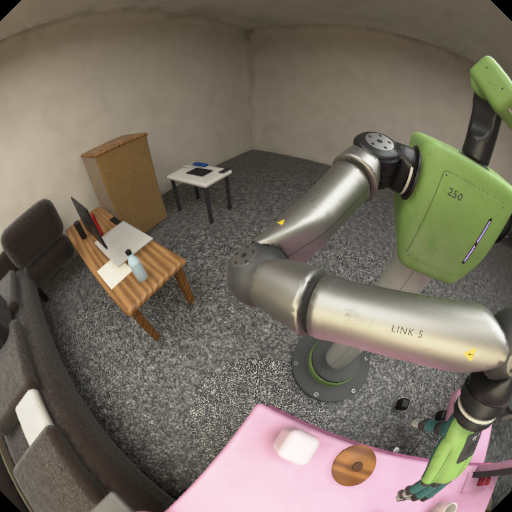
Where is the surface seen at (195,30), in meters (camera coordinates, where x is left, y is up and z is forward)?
(0.909, 3.387, 1.717)

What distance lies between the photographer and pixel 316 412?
97.4 centimetres

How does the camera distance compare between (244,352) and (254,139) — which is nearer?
(244,352)

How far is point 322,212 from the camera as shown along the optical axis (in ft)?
0.953

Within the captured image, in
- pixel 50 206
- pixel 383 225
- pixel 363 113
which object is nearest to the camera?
pixel 50 206

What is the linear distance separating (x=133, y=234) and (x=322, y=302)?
1573 mm

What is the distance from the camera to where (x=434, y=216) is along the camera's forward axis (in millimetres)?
311

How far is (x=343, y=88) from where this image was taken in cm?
255.7

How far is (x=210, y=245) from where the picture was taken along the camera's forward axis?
2036 millimetres

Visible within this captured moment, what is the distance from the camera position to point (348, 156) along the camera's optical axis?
323mm

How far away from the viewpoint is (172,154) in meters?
2.728

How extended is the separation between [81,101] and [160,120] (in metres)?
1.187

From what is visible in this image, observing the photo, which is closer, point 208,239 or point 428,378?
point 428,378

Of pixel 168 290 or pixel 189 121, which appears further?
pixel 189 121

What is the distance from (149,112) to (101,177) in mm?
1300

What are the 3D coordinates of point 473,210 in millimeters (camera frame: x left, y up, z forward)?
(-429, 90, 245)

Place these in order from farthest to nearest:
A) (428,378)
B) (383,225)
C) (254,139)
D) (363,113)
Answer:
(254,139), (363,113), (383,225), (428,378)

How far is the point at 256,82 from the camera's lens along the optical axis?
323.4 cm

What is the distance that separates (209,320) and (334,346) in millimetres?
890

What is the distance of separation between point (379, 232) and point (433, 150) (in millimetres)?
2240

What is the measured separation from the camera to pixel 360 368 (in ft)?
3.640

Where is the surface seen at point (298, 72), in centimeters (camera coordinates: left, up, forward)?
(-77.5, 334.8, 272.8)

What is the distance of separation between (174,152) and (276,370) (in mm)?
3088
